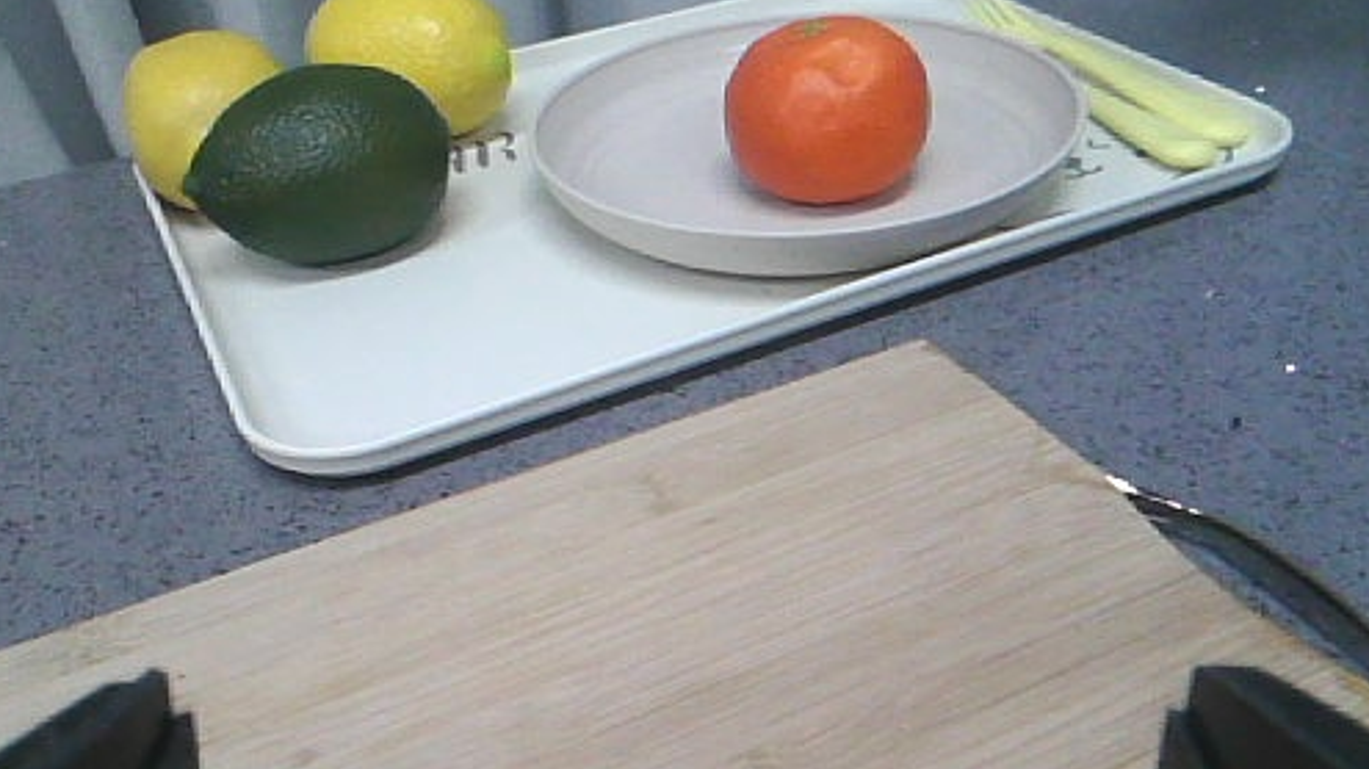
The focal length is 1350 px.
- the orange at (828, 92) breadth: 7 cm
